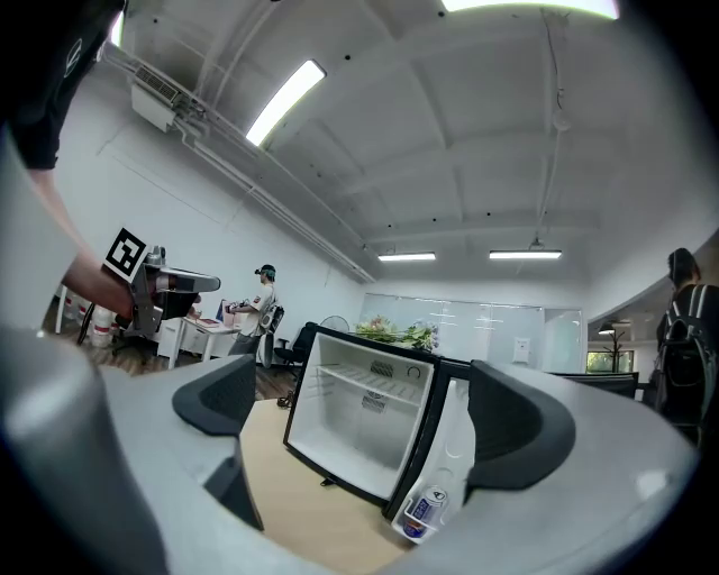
How far apart are the shelf at pixel (376, 385) and the surface at (367, 148) in real space, point to point? Tell me briefly.
They're about 3.21 metres apart.
Please give distance of the surface at (464, 266) from the surface at (253, 206). Tell me briefly.
approx 5.16 metres
Which is farther away in this picture, the surface at (245, 336) or the shelf at pixel (376, 385)? Tell me briefly.
The surface at (245, 336) is further away.
Okay, the surface at (253, 206) versus the surface at (464, 266): which one's closer to the camera? Tell me briefly.
The surface at (253, 206) is nearer.
